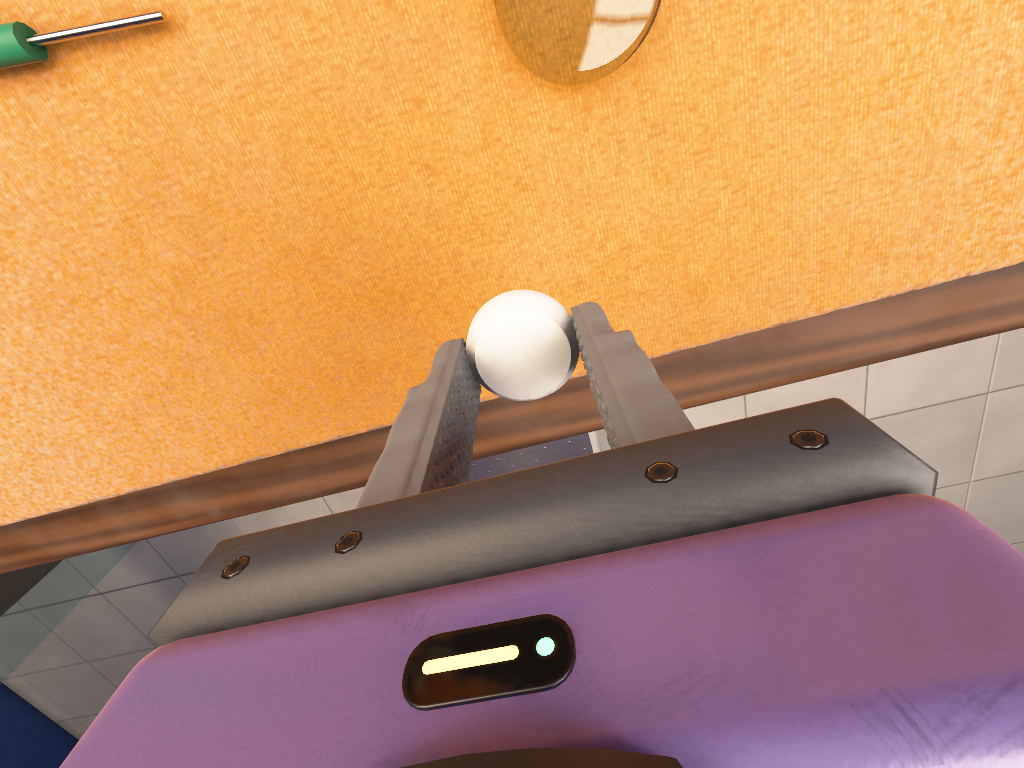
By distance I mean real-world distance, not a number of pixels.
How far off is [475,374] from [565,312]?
1.66 inches

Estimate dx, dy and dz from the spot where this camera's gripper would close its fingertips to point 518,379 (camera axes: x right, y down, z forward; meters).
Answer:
(-0.002, 0.013, -0.012)

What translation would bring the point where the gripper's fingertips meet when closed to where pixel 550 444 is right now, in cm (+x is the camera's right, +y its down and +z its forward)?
(8.1, 14.9, 83.0)

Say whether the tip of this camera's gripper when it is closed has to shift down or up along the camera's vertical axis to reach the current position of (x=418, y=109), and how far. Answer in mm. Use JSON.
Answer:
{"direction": "up", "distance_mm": 134}

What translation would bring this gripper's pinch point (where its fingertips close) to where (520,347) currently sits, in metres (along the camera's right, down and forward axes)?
(-0.002, 0.001, -0.018)

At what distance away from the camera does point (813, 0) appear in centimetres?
22.5

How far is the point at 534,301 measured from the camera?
165mm

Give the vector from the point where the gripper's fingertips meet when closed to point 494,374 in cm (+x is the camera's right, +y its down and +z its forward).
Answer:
(-1.2, 1.1, -1.2)

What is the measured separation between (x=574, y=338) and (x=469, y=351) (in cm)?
4.0

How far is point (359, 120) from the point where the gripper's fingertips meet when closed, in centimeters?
16.9

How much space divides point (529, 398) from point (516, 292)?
0.04 m

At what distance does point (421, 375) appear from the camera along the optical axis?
318 mm

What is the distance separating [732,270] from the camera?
28.5 centimetres

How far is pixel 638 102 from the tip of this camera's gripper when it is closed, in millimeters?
162

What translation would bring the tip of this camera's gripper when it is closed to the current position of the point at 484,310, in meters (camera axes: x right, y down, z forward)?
(-0.015, -0.013, -0.017)

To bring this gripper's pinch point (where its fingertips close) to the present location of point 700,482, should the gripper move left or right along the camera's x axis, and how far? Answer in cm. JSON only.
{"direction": "right", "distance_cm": 2.1}

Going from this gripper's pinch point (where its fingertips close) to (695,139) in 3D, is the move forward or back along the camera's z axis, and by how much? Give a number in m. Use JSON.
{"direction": "forward", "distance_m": 0.067}

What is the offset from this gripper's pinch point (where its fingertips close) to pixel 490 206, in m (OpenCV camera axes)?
(-0.018, -0.090, 0.083)

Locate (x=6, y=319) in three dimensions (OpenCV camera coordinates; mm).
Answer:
(-333, -42, 300)

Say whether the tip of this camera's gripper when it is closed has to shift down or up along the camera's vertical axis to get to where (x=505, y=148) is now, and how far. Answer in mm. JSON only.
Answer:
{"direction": "up", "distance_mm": 117}
